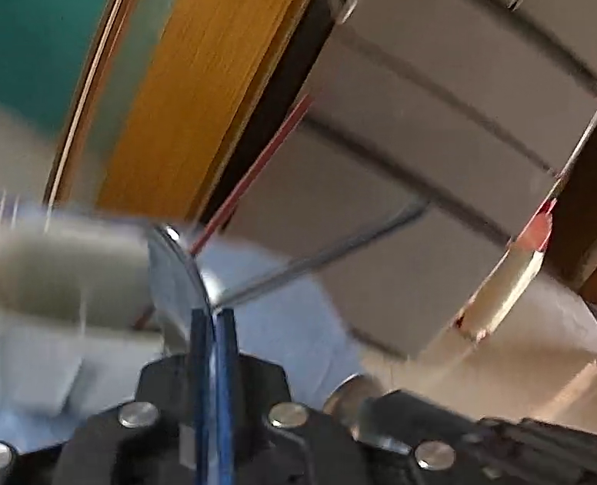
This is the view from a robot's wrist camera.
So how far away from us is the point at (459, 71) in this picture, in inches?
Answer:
Approximately 40.5 in.
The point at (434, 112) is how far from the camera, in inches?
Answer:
Roughly 42.5 in from the viewpoint.
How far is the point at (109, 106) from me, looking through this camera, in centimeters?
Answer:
Looks like 88.1 cm.
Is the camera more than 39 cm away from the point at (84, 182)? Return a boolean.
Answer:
True
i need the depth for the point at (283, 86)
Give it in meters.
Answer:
I'd say 1.109 m.
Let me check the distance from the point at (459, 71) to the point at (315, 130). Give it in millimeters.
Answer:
That's roughly 384 mm.
